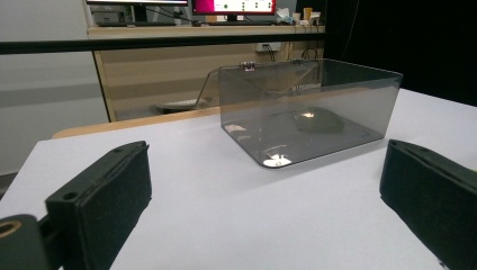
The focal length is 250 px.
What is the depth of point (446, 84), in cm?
118.1
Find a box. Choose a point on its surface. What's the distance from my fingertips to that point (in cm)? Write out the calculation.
Where the fingertips would meet: pixel (259, 150), depth ≈ 11.4 cm
Box: pixel (307, 108), depth ≈ 28.4 cm
Forward = object depth - fingertip depth = 28.4 - 11.4 = 17.0 cm
Right of the fingertips ≈ 7.0 cm
Down from the fingertips ≈ -3.8 cm
Total distance = √(forward² + right² + down²) = √(17.0² + 7.0² + (-3.8)²) = 18.8 cm
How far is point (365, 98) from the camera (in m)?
0.318
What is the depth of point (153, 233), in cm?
21.4
